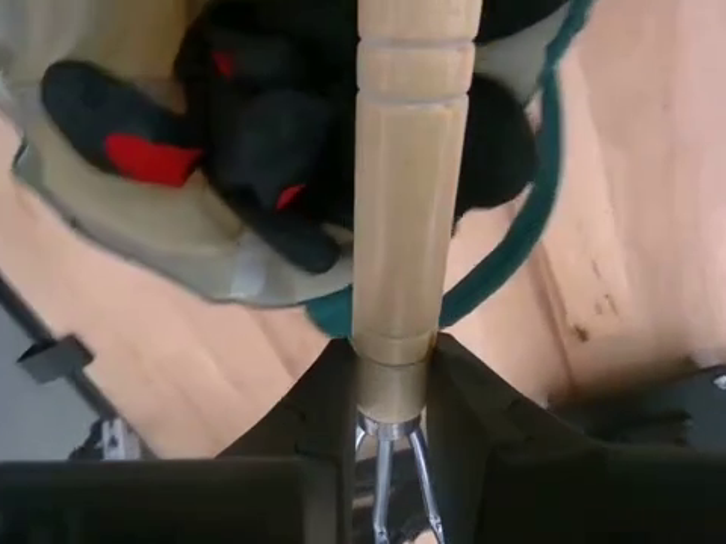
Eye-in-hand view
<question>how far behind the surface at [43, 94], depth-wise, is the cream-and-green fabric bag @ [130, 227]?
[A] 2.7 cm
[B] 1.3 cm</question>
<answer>A</answer>
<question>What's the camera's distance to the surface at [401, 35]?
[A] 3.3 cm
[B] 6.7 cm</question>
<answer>B</answer>
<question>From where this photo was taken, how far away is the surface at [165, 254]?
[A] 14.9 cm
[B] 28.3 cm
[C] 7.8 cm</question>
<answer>A</answer>
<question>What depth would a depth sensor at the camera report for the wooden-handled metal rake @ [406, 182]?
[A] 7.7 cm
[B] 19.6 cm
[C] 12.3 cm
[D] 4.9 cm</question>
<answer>A</answer>
